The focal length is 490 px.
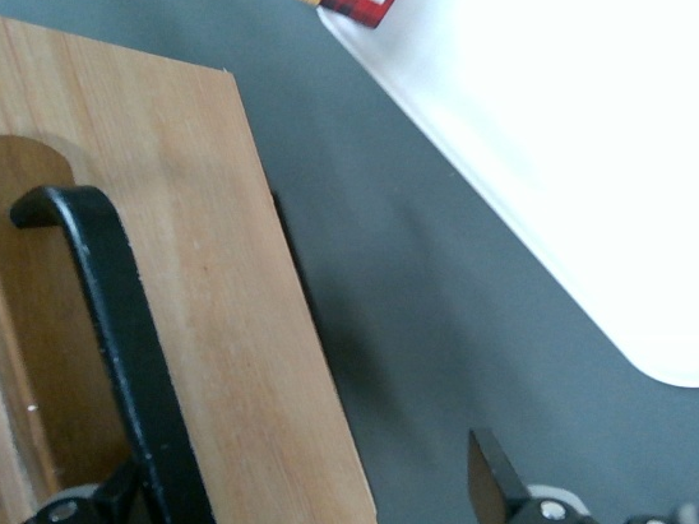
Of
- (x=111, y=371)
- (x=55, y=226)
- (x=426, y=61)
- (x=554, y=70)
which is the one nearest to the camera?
(x=111, y=371)

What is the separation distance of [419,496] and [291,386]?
0.268 meters

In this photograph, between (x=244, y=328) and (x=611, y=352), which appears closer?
(x=244, y=328)

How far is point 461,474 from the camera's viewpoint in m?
0.373

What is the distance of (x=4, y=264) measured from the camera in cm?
13.5

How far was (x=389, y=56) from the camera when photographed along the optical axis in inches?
13.93

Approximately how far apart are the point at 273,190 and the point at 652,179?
28.6cm

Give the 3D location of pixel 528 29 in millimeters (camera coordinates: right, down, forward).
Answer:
(109, -141, 299)

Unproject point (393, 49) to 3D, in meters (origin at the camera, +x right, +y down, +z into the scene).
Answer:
(0.031, -0.152, 0.351)

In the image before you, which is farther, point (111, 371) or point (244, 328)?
point (244, 328)

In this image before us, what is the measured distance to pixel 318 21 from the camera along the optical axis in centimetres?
38.2

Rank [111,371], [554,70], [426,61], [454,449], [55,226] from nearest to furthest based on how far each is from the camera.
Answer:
[111,371]
[55,226]
[554,70]
[426,61]
[454,449]

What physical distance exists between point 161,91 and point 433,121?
0.662 feet

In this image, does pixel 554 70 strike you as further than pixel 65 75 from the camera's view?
Yes

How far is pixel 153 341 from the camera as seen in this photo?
11.8cm

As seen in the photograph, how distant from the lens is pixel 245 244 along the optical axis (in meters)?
0.194

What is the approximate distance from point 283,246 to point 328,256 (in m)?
0.206

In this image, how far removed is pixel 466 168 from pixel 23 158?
26.0cm

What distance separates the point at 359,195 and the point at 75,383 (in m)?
0.277

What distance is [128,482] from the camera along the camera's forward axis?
11.2 cm

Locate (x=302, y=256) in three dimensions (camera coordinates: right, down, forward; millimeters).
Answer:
(-40, -4, 427)

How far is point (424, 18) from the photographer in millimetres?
336

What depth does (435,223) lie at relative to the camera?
0.354 m
